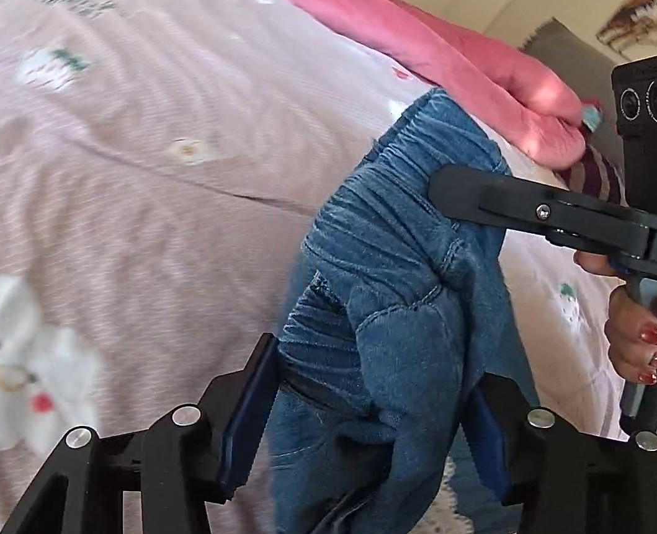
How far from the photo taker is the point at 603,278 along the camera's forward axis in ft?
1.832

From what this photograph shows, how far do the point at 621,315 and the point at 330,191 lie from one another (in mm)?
234

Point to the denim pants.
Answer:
(394, 303)

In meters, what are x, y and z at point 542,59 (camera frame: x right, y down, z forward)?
(1.191, -1.174, 1.682)

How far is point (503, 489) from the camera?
6.3 cm

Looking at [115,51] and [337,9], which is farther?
[337,9]

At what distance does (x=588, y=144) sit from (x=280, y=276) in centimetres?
152.3

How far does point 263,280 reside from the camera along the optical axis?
21.9cm

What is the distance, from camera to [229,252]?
0.717 ft

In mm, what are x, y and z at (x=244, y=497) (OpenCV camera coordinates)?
(-39, 101, 144)

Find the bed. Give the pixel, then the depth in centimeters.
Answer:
[84, 179], 18.8 centimeters

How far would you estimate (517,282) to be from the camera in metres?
0.380

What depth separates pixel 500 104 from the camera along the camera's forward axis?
821 mm

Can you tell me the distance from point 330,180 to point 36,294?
245 millimetres

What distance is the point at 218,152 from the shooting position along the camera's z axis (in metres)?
0.272

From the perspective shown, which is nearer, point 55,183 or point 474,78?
point 55,183

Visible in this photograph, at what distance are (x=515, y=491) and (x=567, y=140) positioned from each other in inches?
51.61

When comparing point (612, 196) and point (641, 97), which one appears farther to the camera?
point (612, 196)

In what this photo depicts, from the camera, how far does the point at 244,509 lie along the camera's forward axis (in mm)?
141
